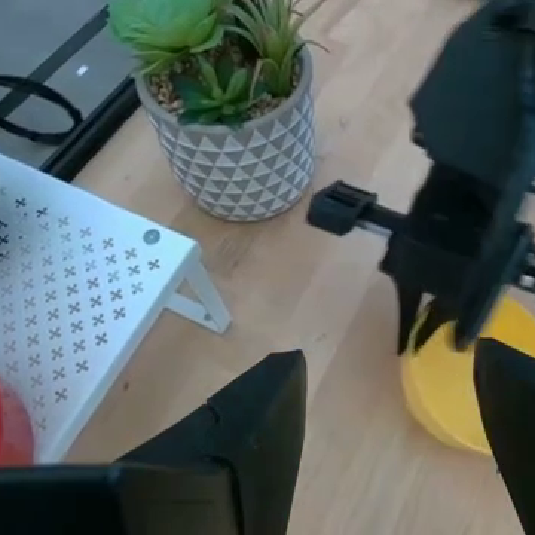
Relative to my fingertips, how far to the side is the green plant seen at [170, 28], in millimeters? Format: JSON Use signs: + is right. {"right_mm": -125}
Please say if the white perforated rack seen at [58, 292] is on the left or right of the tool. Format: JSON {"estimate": "left"}
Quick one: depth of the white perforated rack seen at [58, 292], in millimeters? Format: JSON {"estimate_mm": 256}
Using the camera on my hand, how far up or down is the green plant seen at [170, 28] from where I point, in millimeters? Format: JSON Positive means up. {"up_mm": 99}
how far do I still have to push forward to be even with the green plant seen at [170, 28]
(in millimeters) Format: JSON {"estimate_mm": 256}
